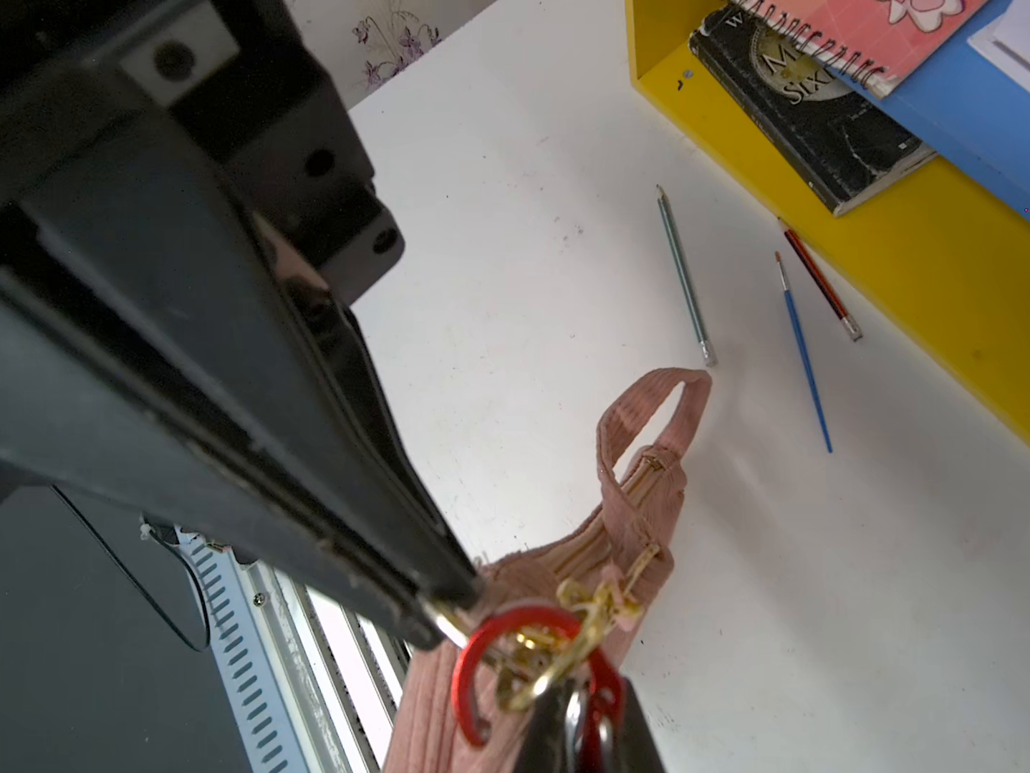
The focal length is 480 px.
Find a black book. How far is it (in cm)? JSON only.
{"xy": [808, 112], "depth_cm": 40.1}
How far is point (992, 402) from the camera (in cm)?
34.1
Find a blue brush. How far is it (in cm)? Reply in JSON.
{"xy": [806, 357], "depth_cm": 37.8}
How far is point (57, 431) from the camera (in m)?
0.06
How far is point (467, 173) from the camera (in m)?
0.48
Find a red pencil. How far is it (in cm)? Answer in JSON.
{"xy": [820, 279], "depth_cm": 38.7}
